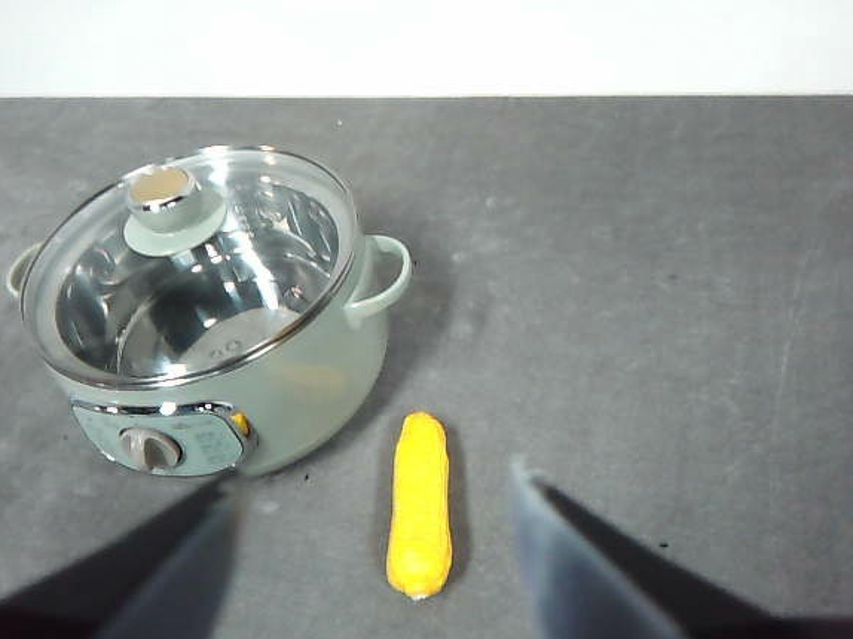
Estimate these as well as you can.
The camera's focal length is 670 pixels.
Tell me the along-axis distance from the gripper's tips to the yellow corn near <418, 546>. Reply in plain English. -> The yellow corn near <418, 546> lies ahead of the gripper tips, along the gripper axis, by 23cm.
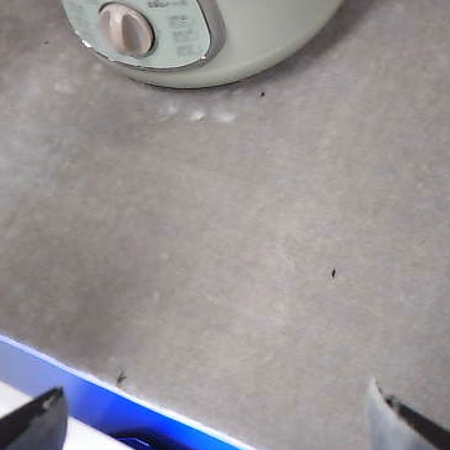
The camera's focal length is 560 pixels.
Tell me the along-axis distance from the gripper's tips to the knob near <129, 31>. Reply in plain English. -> The knob near <129, 31> lies ahead of the gripper tips, along the gripper axis, by 30cm.
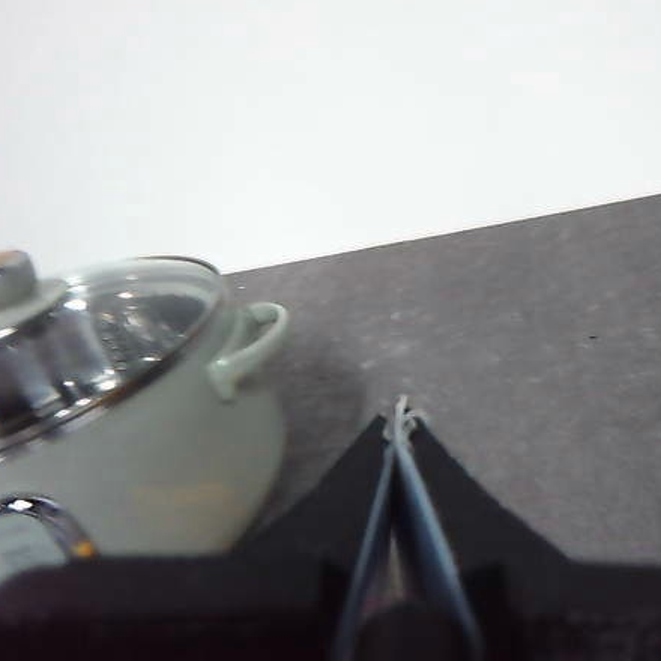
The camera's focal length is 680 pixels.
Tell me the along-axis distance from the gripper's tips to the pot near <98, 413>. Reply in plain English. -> The pot near <98, 413> lies ahead of the gripper tips, along the gripper axis, by 16cm.
